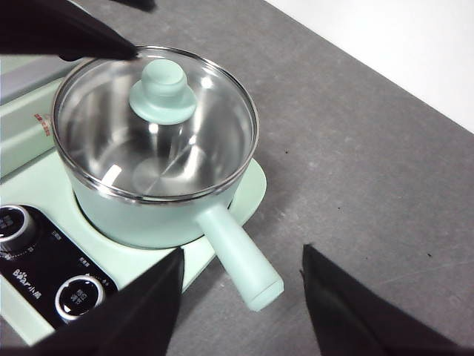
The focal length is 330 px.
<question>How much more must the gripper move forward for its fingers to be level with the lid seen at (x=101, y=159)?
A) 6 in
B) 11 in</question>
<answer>A</answer>
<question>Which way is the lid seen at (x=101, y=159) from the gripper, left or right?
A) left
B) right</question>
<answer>A</answer>
